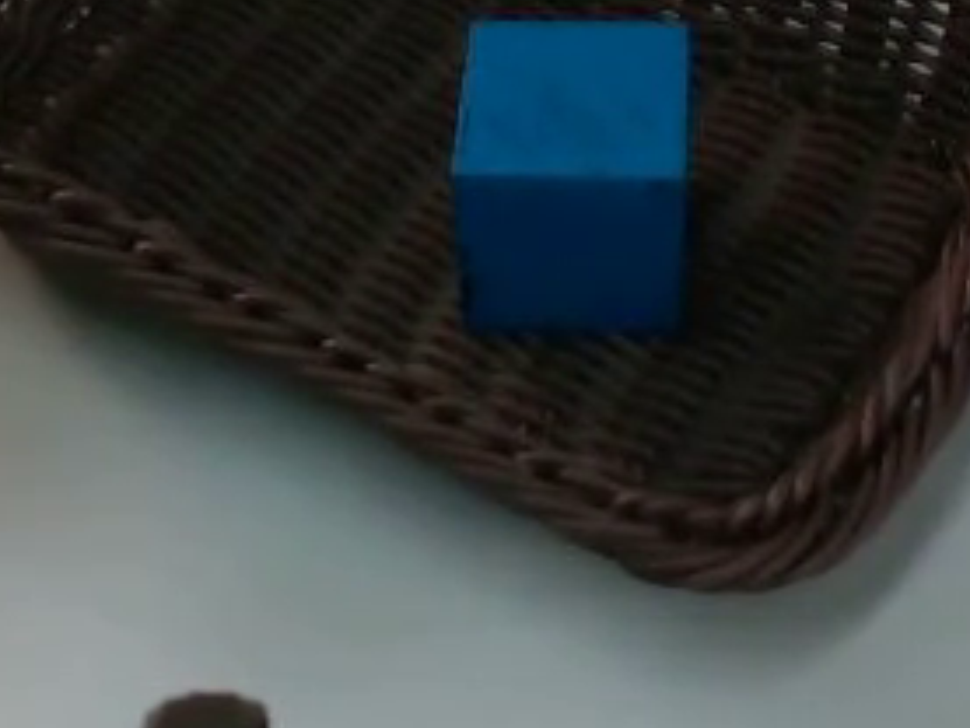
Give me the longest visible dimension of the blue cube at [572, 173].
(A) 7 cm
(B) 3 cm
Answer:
A
